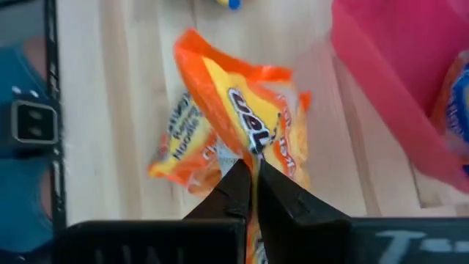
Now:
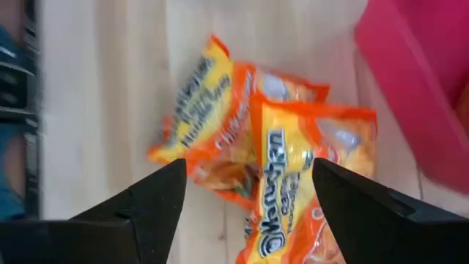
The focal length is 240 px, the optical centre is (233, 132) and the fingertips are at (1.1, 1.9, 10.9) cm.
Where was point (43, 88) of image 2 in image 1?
[64, 121]
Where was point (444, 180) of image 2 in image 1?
[433, 173]
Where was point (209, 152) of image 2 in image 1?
[198, 162]
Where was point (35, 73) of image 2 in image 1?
[57, 109]
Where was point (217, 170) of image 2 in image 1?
[208, 178]
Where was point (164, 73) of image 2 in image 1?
[162, 96]
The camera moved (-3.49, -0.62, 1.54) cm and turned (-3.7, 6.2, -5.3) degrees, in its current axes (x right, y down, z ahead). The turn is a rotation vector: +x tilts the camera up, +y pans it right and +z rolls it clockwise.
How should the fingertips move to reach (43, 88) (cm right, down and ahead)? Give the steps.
Same point in image 1: (64, 121)
Lens distortion: small
With the camera's turn undone = (64, 121) rotated by (3.7, -6.2, 5.3) degrees = (23, 85)
Shift in x = 23 − 43 = -20 px
Pixels from centre = 23 − 233 = -210 px
Depth = (focal length × move right − pixels from centre × move ahead) / shift = (240 × (-3.49) − (-210) × 1.54) / (-20) = (-837.6 − (-323.4)) / (-20) = -514.2 / (-20) = 25.7 cm
Right of the camera ≈ -20.7 cm
Down from the camera ≈ -4.8 cm
From the fingertips = (right, down, depth) − fingertips = (-20.7, -4.8, 25.7) − (1.1, 1.9, 10.9) = (-21.8, -6.7, 14.8) cm
Would the fingertips close on that exact spot? no
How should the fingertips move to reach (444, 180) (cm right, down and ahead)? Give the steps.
Same point in image 1: (433, 173)
Lens distortion: small
With the camera's turn undone = (433, 173) rotated by (3.7, -6.2, 5.3) degrees = (387, 170)
Shift in x = 387 − 444 = -57 px
Pixels from centre = 387 − 233 = 154 px
Depth = (focal length × move right − pixels from centre × move ahead) / shift = (240 × (-3.49) − 154 × 1.54) / (-57) = (-837.6 − 237.16) / (-57) = -1074.76 / (-57) = 18.9 cm
Right of the camera ≈ 16.9 cm
Down from the camera ≈ 3.8 cm
From the fingertips = (right, down, depth) − fingertips = (16.9, 3.8, 18.9) − (1.1, 1.9, 10.9) = (15.8, 1.9, 8.0) cm
Would the fingertips close on that exact spot? no
